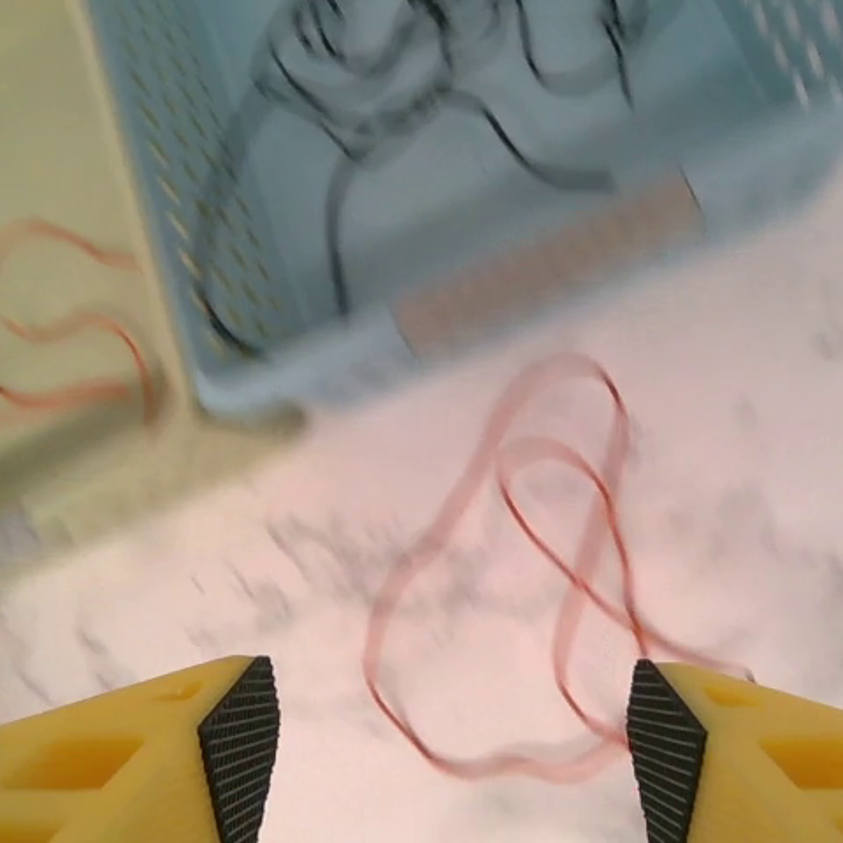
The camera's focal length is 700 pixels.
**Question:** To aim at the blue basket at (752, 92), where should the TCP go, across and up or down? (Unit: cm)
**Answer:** 10.4 centimetres to the right, 7.3 centimetres up

